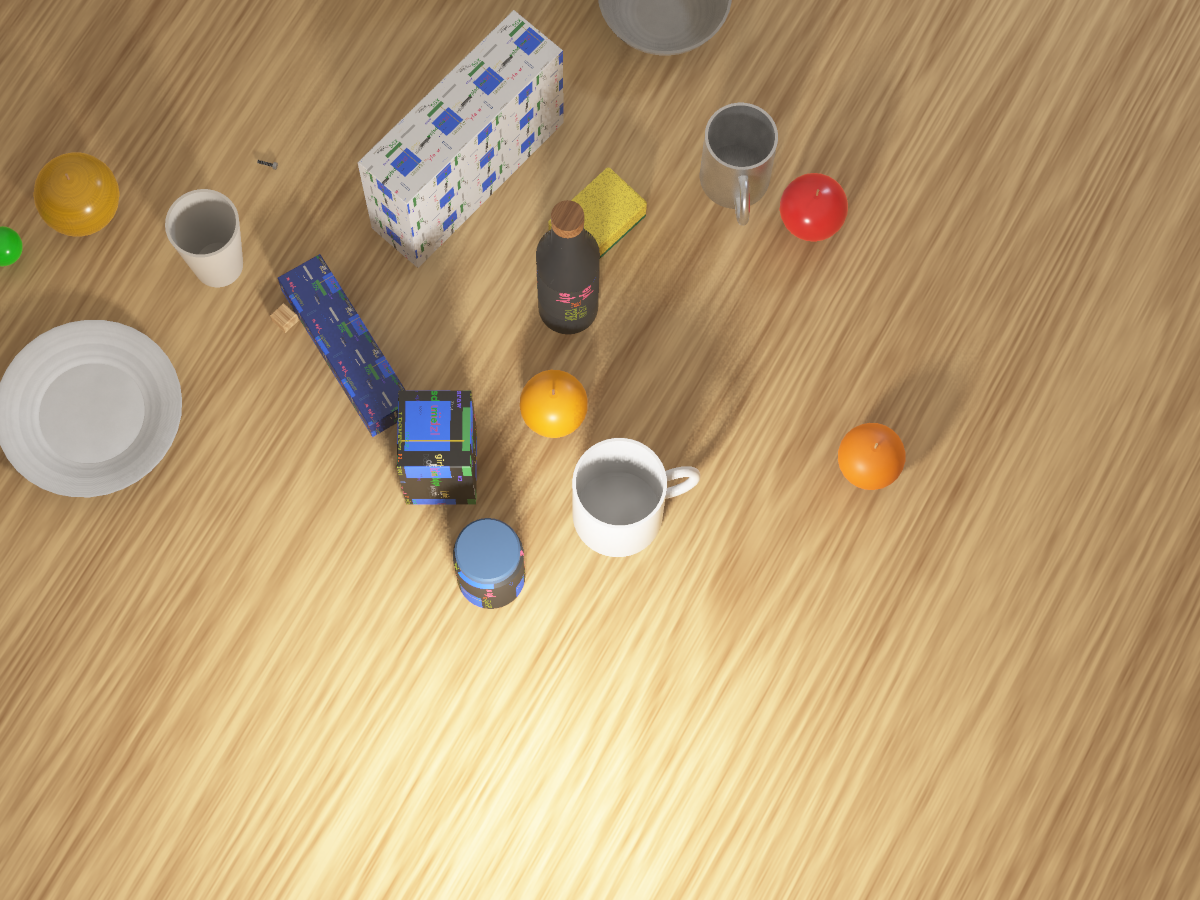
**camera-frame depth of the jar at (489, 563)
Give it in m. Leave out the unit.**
2.11

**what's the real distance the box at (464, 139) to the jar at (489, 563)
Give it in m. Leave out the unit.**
0.40

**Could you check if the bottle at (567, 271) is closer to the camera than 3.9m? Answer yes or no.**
Yes.

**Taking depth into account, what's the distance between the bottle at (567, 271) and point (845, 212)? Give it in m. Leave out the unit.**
0.32

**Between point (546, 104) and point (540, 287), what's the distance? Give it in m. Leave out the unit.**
0.20

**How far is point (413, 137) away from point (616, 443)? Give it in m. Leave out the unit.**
0.35

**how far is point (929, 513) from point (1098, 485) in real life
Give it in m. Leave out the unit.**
0.17

